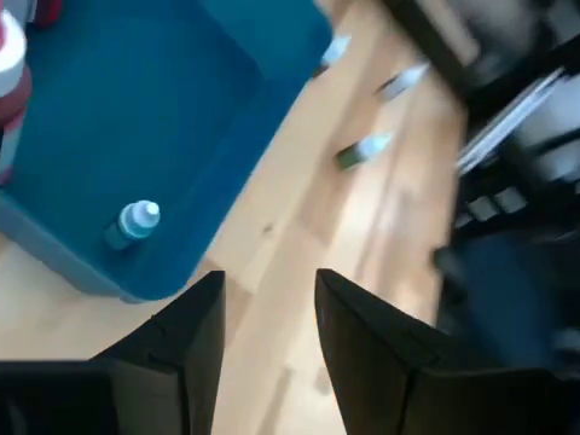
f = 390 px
Is the small white-capped bottle at [134, 224] less than 0.04 m from where the fingers end? -> No.
